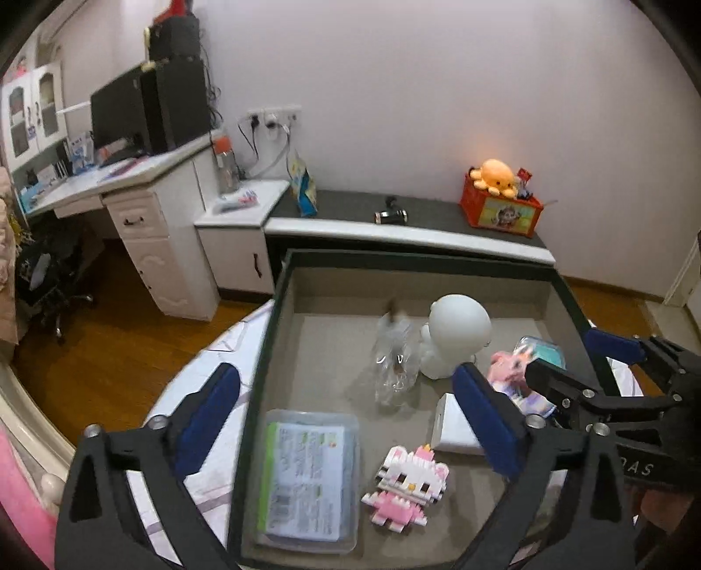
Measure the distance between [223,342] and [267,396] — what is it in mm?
94

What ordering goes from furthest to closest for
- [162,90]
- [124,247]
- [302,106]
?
[124,247] > [302,106] > [162,90]

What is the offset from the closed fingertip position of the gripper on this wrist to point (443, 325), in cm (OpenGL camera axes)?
(6.6, 1.0, -3.8)

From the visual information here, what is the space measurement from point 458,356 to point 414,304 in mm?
86

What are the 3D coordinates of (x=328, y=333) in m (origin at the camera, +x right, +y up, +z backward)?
(-0.013, -0.039, -0.234)

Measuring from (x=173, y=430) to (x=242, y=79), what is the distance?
127.3cm

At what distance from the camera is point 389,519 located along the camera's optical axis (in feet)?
0.369

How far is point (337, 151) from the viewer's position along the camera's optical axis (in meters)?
1.059

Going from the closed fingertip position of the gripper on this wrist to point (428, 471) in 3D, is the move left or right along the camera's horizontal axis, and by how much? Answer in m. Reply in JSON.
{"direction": "right", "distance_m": 0.050}

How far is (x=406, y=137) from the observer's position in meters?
0.981

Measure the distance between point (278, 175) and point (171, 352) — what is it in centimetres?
93.8

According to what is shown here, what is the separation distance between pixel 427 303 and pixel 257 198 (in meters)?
0.972

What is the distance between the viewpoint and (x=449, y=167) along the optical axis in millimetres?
1042

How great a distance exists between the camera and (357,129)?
0.984m

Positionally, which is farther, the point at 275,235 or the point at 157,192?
the point at 275,235

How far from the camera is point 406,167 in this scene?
1074mm

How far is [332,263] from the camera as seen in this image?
9.22 inches

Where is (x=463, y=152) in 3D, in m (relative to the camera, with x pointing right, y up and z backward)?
(0.520, 0.591, -0.986)

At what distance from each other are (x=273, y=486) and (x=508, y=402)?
126 mm

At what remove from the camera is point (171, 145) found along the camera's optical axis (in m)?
0.753

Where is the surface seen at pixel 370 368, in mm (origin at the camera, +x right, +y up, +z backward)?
(22, -64, -210)

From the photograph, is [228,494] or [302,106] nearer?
[228,494]

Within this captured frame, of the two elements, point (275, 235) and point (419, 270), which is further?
point (275, 235)

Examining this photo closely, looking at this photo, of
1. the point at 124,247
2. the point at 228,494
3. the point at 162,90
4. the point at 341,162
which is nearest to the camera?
the point at 228,494

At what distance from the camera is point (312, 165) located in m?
1.111

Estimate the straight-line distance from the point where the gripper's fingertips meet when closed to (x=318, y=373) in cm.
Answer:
8.3

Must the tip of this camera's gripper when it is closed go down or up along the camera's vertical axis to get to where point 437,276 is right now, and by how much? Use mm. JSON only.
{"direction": "up", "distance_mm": 47}
